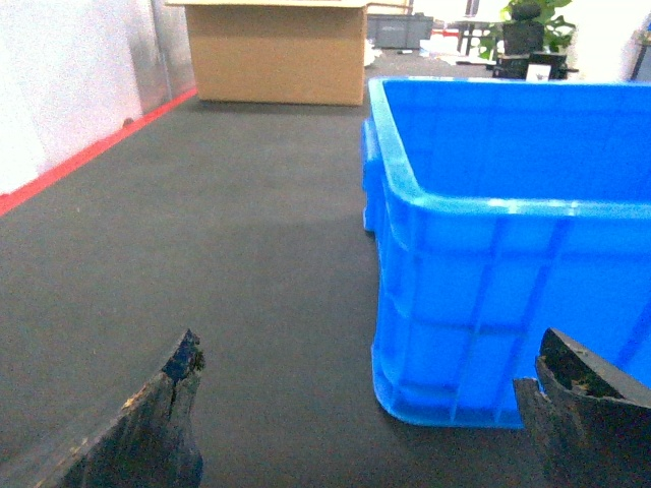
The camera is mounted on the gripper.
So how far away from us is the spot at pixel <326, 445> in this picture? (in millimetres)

274 millimetres or so.

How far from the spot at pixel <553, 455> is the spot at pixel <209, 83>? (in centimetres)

Roughly 124.6 centimetres in a straight line.

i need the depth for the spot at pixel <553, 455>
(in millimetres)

About 85 millimetres.

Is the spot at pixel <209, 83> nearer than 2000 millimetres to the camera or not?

Yes

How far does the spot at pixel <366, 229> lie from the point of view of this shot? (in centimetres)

The depth is 52.0 centimetres.

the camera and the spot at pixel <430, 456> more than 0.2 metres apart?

Yes

